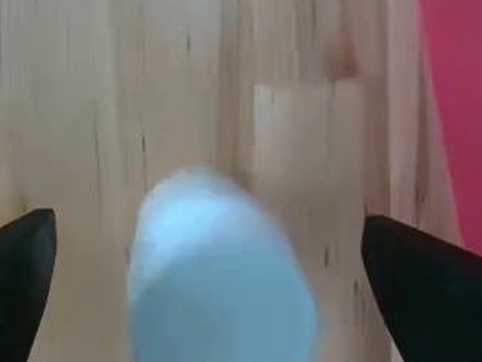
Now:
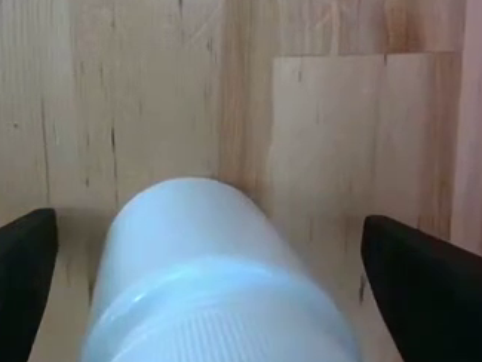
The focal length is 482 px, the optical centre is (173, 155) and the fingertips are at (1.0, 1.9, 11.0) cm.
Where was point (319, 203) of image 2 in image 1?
[290, 187]
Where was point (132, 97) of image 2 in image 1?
[156, 112]
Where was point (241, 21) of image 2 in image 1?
[231, 55]
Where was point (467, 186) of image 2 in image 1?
[400, 175]
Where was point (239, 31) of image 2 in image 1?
[230, 62]
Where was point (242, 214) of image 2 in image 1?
[233, 198]
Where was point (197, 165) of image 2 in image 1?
[202, 159]
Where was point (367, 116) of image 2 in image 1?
[322, 126]
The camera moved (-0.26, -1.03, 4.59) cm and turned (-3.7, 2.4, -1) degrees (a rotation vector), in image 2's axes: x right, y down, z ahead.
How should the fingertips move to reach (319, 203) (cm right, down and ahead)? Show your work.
In image 1: (290, 187)
Lens distortion: small
With the camera's turn undone = (290, 187) rotated by (3.7, -2.4, 1) degrees = (268, 158)
Shift in x = 268 - 319 = -51 px
Pixels from centre = 268 - 173 = 95 px
Depth = (focal length × move right - pixels from centre × move ahead) / shift = (482 × (-0.26) - 95 × 4.59) / (-51) = (-125.32 - 436.05) / (-51) = -561.37 / (-51) = 11.0 cm
Right of the camera = (x - centre x) × depth / focal length = (319 - 173) × 11.0 / 482 = 3.3 cm
Down from the camera = (y - centre y) × depth / focal length = (203 - 155) × 11.0 / 482 = 1.1 cm
From the fingertips = (right, down, depth) - fingertips = (3.3, 1.1, 11.0) - (1.0, 1.9, 11.0) = (2.3, -0.8, 0.0) cm
Is that point where the fingertips would close? maybe
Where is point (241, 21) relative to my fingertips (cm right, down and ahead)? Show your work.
In image 1: (231, 55)
Lens distortion: small
With the camera's turn undone = (231, 55) rotated by (3.7, -2.4, 1) degrees = (213, 23)
Shift in x = 213 - 241 = -28 px
Pixels from centre = 213 - 173 = 40 px
Depth = (focal length × move right - pixels from centre × move ahead) / shift = (482 × (-0.26) - 40 × 4.59) / (-28) = (-125.32 - 183.6) / (-28) = -308.92 / (-28) = 11.0 cm
Right of the camera = (x - centre x) × depth / focal length = (241 - 173) × 11.0 / 482 = 1.6 cm
Down from the camera = (y - centre y) × depth / focal length = (21 - 155) × 11.0 / 482 = -3.1 cm
From the fingertips = (right, down, depth) - fingertips = (1.6, -3.1, 11.0) - (1.0, 1.9, 11.0) = (0.6, -5.0, 0.0) cm
Is that point where the fingertips would close? no
